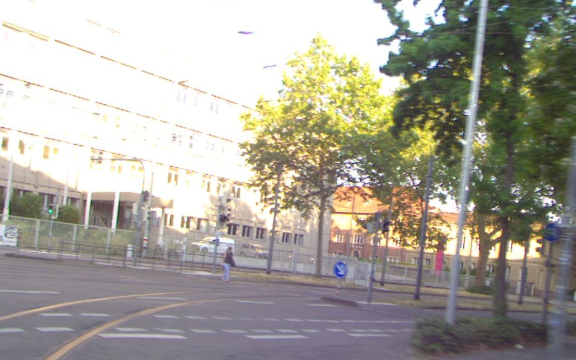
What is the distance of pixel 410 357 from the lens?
10.4 m

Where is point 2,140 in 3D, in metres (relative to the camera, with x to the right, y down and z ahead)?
(-26.81, -3.41, 55.20)

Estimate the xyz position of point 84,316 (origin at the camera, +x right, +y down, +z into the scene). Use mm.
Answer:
(-3857, 2482, 10661)

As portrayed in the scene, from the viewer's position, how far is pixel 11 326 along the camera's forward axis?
28.3 feet

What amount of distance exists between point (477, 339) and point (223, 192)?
62.9 m

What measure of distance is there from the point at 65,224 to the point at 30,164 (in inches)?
547

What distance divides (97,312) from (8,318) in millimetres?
2166

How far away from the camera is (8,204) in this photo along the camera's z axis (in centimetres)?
4792

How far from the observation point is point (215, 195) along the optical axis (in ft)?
234

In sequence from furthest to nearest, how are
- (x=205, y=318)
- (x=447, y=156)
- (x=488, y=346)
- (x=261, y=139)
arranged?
(x=261, y=139), (x=447, y=156), (x=205, y=318), (x=488, y=346)

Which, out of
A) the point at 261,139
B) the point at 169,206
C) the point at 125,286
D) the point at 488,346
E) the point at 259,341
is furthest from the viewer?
the point at 169,206

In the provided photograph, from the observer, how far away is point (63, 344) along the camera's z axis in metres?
7.74

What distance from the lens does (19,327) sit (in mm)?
8713

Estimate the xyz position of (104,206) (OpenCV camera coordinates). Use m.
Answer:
(-18.35, 2.63, 57.71)

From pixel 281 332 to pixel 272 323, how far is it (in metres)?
1.56

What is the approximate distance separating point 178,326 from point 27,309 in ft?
9.44

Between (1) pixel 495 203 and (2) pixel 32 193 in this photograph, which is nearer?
(1) pixel 495 203

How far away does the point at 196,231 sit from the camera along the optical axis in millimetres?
68998

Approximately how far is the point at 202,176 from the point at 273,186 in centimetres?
3466

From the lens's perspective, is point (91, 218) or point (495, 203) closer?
point (495, 203)

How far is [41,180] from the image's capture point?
2246 inches

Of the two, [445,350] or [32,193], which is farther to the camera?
[32,193]

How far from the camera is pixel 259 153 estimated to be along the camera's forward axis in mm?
33704
